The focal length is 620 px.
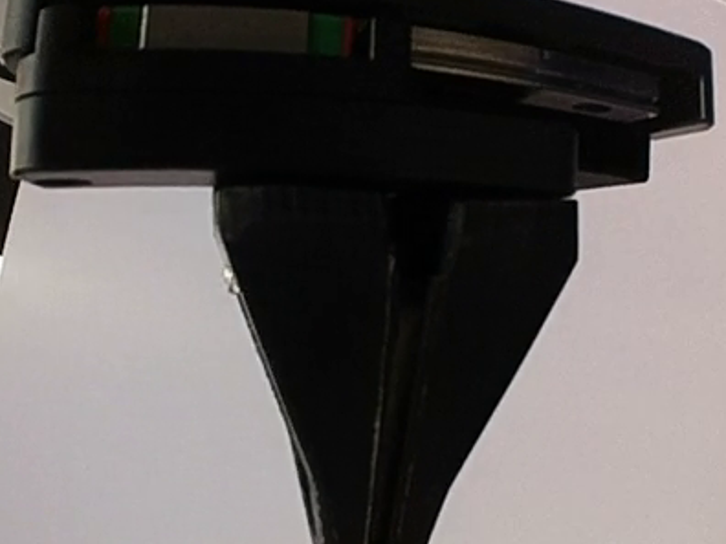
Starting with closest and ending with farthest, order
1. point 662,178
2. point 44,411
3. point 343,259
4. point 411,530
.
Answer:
point 343,259 < point 411,530 < point 662,178 < point 44,411

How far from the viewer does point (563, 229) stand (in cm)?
8.0

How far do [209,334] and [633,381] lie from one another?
0.442 metres

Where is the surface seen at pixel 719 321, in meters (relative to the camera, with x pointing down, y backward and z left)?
(0.041, -0.532, -0.346)

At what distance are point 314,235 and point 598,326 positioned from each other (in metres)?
0.548

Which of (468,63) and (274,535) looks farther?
(274,535)

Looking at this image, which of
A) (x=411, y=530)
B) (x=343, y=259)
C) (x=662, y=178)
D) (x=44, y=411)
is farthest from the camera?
(x=44, y=411)

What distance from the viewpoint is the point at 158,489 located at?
2.116ft

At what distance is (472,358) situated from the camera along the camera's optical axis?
0.083 meters

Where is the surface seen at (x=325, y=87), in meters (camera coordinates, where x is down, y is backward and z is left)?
(-0.021, -0.067, 0.004)

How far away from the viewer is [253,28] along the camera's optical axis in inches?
2.58

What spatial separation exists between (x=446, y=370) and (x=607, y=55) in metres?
0.050

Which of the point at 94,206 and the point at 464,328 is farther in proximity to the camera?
the point at 94,206

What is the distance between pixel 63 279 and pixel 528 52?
761 mm

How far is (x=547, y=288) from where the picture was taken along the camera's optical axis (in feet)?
0.269

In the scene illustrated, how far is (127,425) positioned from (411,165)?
0.684m

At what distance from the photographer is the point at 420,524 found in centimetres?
9.3

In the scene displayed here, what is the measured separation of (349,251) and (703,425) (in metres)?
0.573

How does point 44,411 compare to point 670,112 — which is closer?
point 670,112

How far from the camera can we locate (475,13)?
72 mm

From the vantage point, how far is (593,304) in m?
0.568

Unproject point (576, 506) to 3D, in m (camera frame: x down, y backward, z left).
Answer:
(0.221, -0.536, -0.205)

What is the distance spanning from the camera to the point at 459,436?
8.8 centimetres
